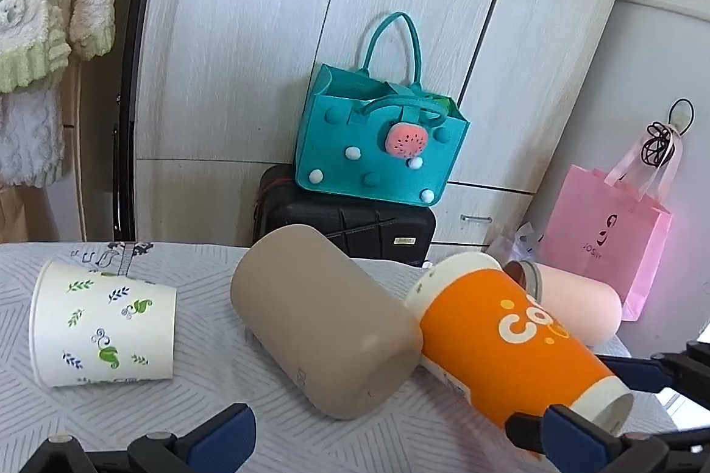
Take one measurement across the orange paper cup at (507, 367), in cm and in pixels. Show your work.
True span ≈ 6.5 cm
Opposite edges: (472, 404), (554, 318)
Apparent span = √((554 - 472)² + (404 - 318)²) = 119 px
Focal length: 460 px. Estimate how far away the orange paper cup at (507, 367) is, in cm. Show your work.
Distance = focal length × true span / apparent span = 460 × 6.5 / 119 = 25.1 cm
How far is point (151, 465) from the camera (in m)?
0.08
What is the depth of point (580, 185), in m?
0.96
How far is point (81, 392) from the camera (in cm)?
21.2
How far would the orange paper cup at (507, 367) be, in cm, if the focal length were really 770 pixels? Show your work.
Distance = focal length × true span / apparent span = 770 × 6.5 / 119 = 42.1 cm
